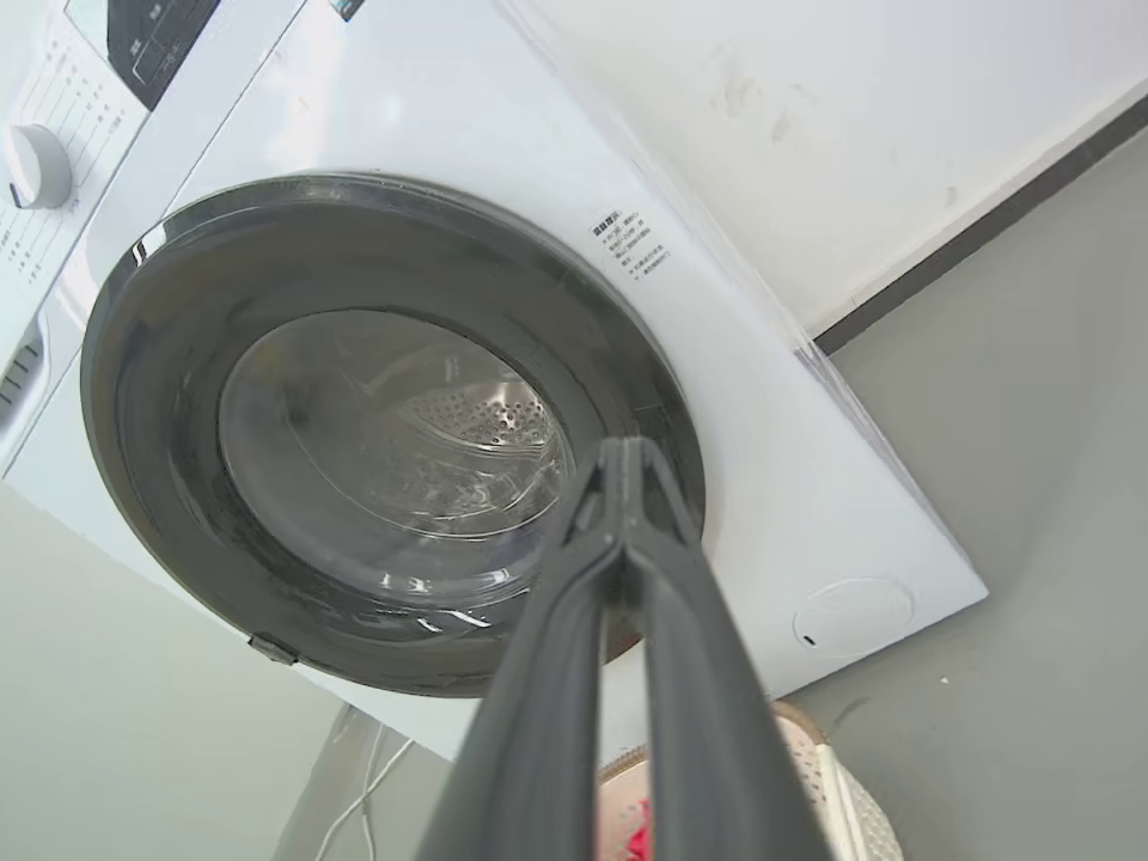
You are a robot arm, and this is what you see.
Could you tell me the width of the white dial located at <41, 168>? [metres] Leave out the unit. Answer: 0.039
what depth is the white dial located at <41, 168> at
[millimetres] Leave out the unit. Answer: 380
